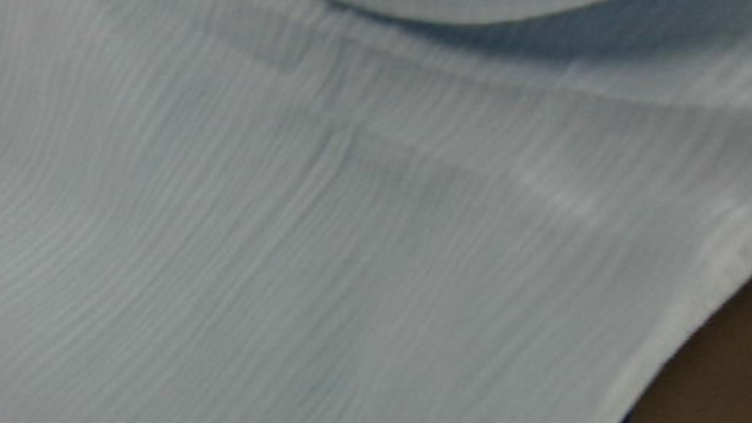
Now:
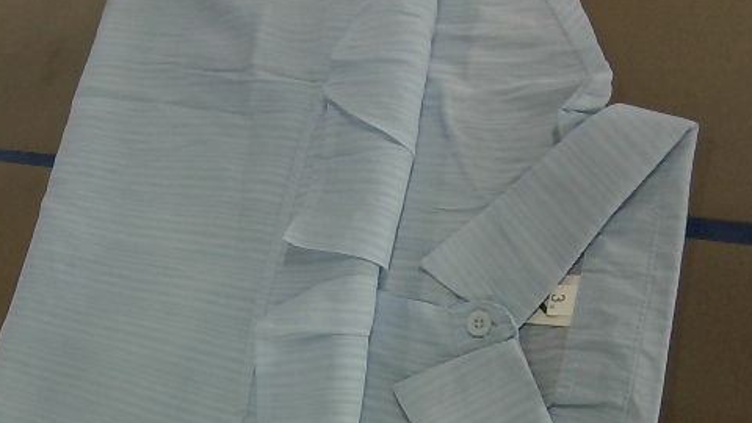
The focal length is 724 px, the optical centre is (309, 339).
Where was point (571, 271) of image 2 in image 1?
out of view
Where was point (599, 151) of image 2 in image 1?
out of view
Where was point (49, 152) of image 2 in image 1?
out of view
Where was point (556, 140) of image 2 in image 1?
out of view
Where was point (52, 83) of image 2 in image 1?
out of view
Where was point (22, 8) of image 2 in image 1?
out of view
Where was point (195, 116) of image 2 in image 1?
out of view
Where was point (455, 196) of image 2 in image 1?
out of view
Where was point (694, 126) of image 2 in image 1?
out of view
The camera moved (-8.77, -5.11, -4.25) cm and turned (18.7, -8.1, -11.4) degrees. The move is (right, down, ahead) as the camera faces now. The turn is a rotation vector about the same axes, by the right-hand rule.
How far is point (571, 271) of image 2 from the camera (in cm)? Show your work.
In image 1: out of view, so can't triangulate
Depth ≈ 33.4 cm
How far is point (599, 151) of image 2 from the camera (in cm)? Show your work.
In image 1: out of view, so can't triangulate
Depth ≈ 33.8 cm
